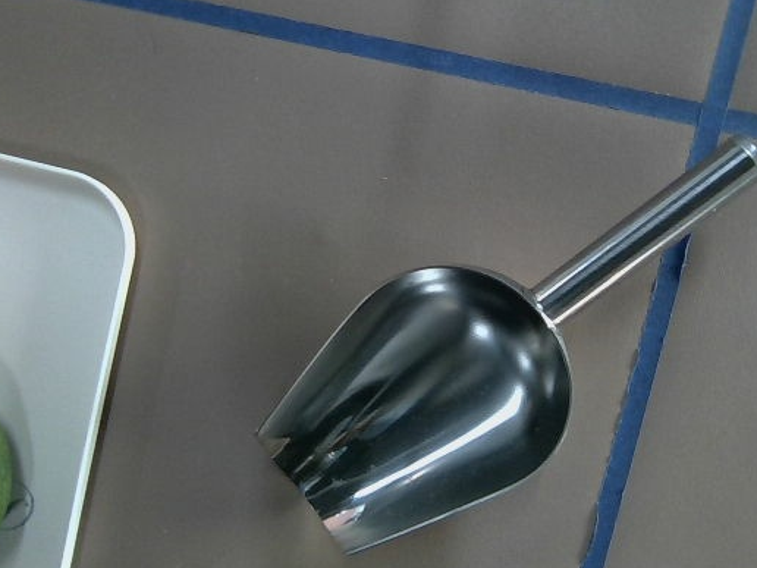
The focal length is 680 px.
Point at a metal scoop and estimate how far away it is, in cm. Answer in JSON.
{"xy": [430, 404], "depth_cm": 28.9}
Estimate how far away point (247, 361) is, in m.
0.326
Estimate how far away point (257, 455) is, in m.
0.328
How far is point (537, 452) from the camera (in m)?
0.275
